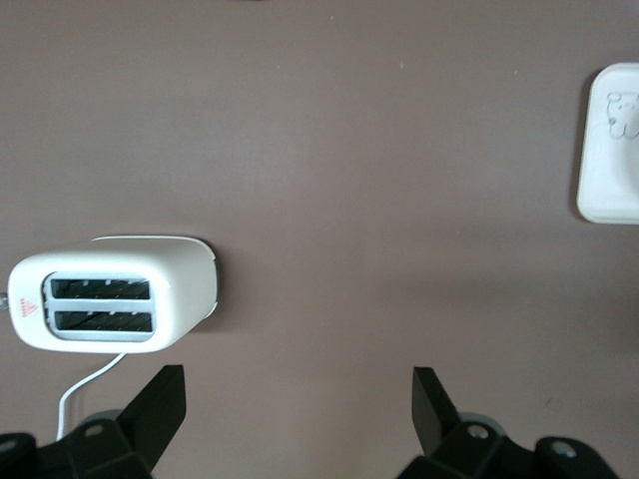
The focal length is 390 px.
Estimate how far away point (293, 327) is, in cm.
61.8
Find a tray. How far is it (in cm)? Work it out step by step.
Pixel: (609, 150)
Opposite edges: (607, 67), (607, 224)
Size in pixels = 224 - 67 = 157 px
Real size ~ 22.2 cm
Depth = focal length * real size / size in pixels = 390 * 22.2 / 157 = 55.1 cm
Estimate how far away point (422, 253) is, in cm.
59.1
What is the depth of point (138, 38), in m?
0.574
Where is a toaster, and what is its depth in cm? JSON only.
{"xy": [110, 304], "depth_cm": 47.6}
